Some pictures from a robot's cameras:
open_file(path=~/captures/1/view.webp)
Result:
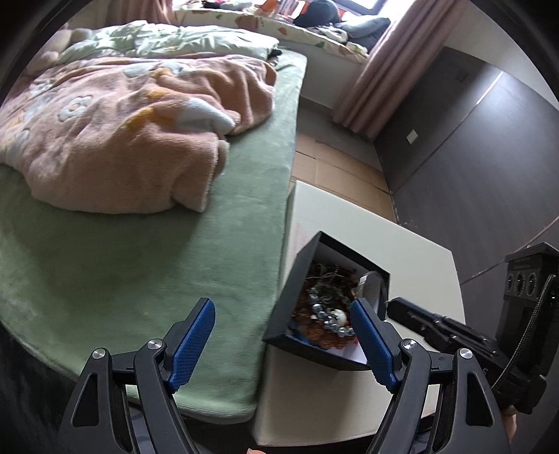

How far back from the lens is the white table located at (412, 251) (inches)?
14.2 inches.
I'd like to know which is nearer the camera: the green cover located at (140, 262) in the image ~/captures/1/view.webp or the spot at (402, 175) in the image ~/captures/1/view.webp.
The green cover located at (140, 262) in the image ~/captures/1/view.webp.
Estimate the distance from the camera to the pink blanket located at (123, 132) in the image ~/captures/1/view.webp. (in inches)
6.1 inches.
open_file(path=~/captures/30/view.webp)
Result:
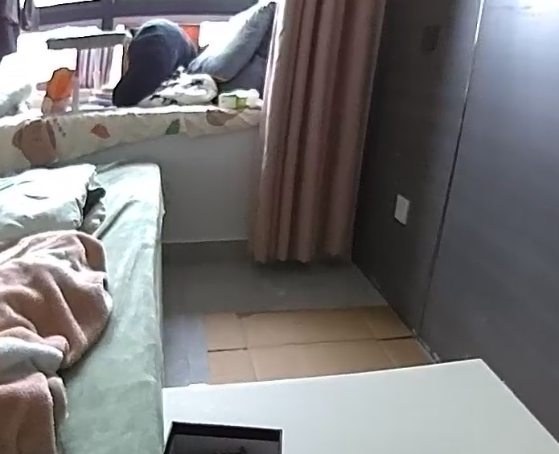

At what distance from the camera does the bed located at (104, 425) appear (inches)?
19.3 inches.
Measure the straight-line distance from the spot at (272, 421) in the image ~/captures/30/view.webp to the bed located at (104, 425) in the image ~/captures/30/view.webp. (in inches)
7.5 inches.
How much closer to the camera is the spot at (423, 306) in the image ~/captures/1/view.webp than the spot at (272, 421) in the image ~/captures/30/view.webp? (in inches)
8.1 inches.
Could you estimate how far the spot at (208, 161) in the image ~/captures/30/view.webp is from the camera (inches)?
77.3 inches.
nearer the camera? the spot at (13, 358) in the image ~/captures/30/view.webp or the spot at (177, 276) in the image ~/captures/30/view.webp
The spot at (13, 358) in the image ~/captures/30/view.webp.
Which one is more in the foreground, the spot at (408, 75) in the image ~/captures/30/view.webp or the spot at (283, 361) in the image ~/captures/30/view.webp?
The spot at (283, 361) in the image ~/captures/30/view.webp.
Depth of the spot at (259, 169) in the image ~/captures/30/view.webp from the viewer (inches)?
75.0 inches.
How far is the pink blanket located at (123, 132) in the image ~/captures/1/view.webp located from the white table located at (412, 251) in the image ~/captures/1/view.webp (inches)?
18.9 inches.
